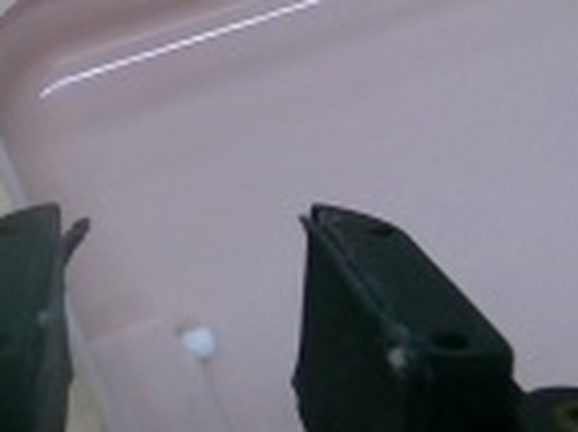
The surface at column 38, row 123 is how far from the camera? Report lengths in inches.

10 in

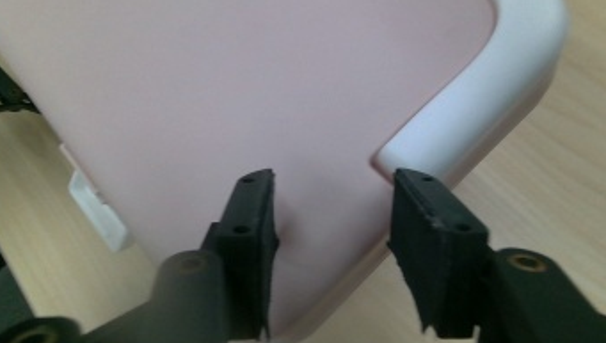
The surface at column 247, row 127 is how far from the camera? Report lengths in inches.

5 in

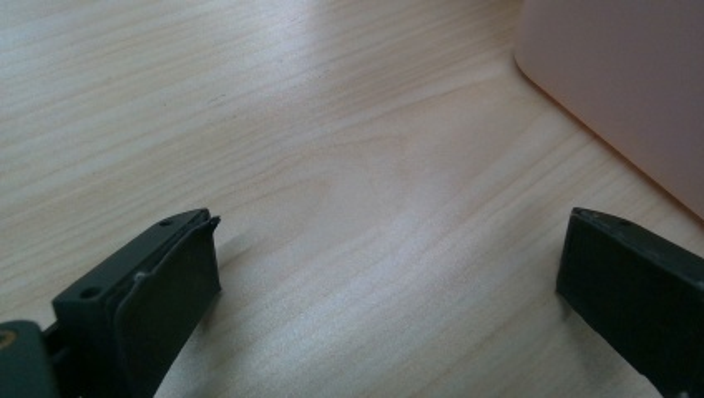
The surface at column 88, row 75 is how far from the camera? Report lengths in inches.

5 in

